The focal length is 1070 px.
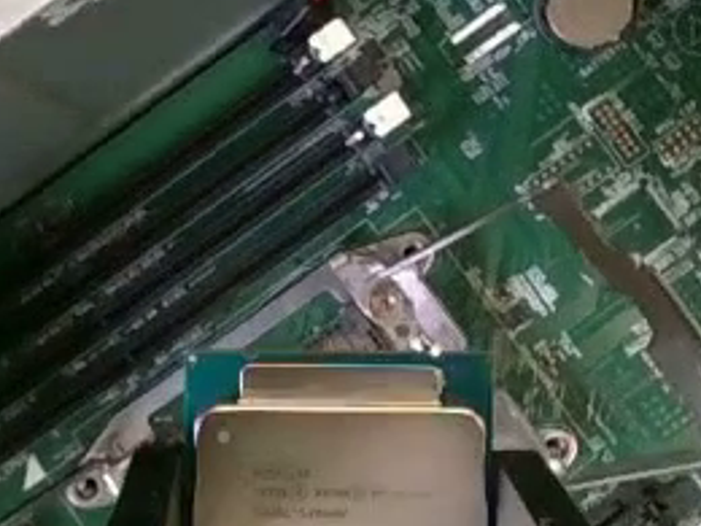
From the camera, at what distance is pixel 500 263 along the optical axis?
25.5 centimetres

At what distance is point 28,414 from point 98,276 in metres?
0.038

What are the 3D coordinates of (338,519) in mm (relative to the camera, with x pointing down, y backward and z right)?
(33, -141, -2)

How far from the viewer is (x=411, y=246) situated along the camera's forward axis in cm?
25.4

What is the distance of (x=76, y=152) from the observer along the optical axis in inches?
9.82

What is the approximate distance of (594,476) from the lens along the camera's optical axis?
25.8 cm

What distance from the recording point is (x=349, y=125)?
0.244 m

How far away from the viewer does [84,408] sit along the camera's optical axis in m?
0.252

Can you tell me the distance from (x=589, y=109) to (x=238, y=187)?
85 millimetres

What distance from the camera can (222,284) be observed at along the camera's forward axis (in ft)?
0.814

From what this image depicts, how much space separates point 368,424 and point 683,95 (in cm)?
15.0

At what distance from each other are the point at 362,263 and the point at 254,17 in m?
0.062

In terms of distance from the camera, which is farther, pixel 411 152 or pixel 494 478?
pixel 411 152

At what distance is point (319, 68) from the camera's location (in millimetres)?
242

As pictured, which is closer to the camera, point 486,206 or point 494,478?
point 494,478

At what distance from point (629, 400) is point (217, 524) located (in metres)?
0.144

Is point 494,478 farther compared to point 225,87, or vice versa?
point 225,87

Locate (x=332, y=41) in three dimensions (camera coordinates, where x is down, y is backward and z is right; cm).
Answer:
(-4.9, -23.1, -0.4)

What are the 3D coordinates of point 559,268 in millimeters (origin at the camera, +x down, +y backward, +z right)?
(1, -256, 49)

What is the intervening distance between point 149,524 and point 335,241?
0.457ft

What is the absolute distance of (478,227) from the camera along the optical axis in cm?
25.4
